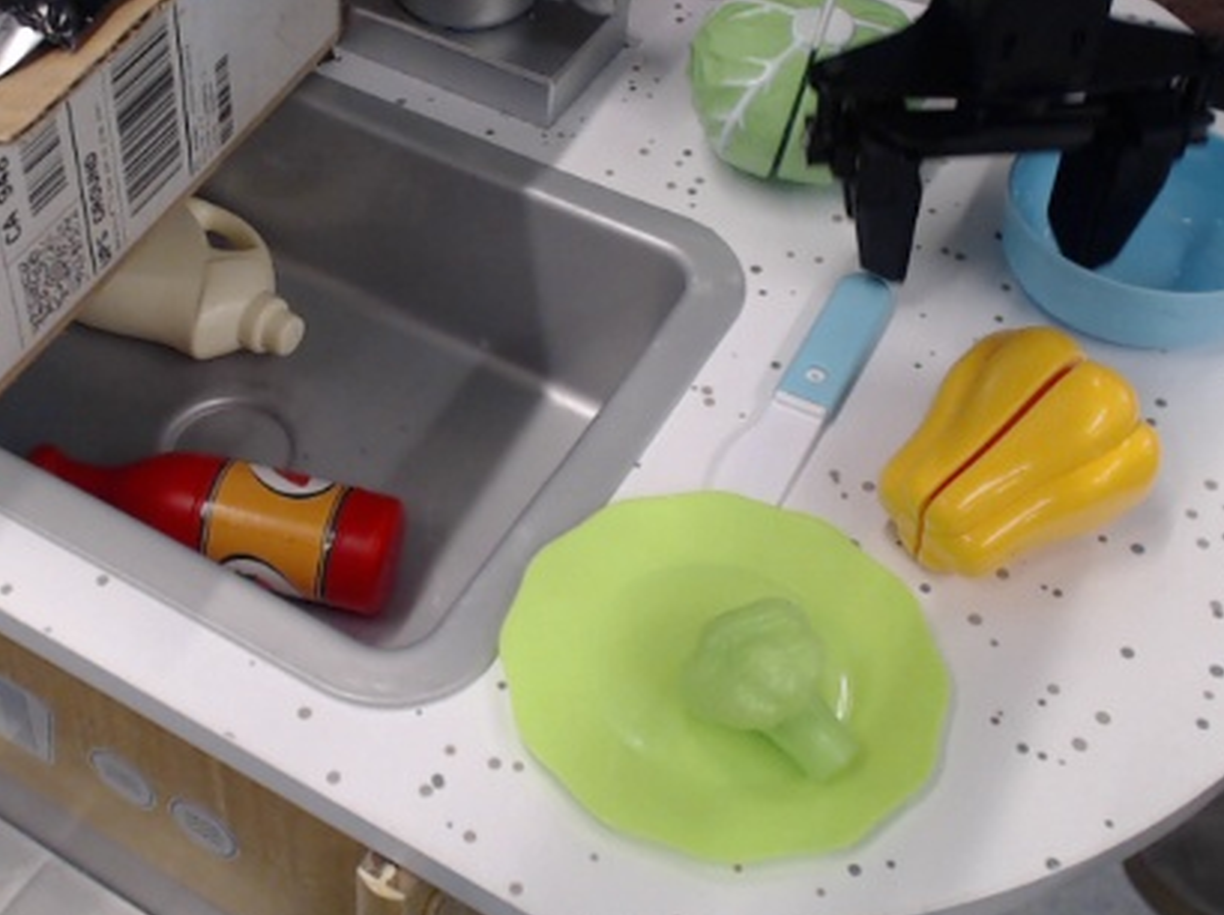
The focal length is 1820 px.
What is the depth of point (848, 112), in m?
0.469
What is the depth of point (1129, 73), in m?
0.444
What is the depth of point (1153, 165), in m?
0.457
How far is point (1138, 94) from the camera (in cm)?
45.5
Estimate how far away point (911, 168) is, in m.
0.454
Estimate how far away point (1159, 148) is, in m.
0.453
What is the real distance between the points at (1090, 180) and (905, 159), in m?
0.061
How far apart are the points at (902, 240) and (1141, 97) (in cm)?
6.8
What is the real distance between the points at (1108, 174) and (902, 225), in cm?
5.3
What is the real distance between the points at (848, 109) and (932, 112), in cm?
2.1
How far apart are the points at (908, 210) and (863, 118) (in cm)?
2.9
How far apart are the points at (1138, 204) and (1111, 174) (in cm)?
1.2
